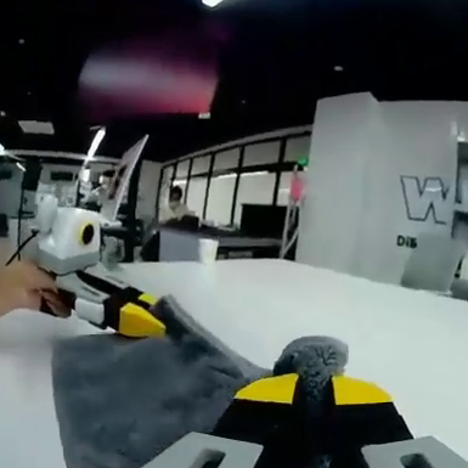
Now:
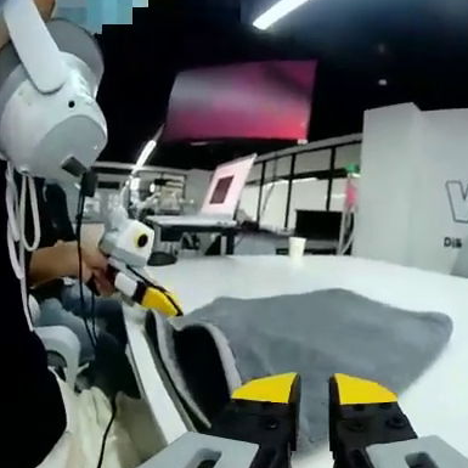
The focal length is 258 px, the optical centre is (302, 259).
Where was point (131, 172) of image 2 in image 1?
[83, 162]
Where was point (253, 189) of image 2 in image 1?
[200, 182]
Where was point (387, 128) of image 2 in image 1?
[340, 118]
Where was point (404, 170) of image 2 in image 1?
[356, 163]
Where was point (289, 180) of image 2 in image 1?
[237, 173]
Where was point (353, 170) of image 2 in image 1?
[303, 163]
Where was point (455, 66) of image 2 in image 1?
[421, 55]
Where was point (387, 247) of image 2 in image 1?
[334, 245]
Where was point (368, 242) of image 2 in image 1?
[314, 239]
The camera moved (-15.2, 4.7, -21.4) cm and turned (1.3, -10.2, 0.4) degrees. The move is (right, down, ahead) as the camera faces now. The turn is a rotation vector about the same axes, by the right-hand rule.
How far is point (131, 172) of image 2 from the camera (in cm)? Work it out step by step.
Same point in image 1: (83, 162)
Lens distortion: too large to triangulate
Estimated depth: about 464.6 cm
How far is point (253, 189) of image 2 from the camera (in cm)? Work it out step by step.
Same point in image 1: (200, 182)
Lens distortion: too large to triangulate
Estimated depth: about 545.7 cm
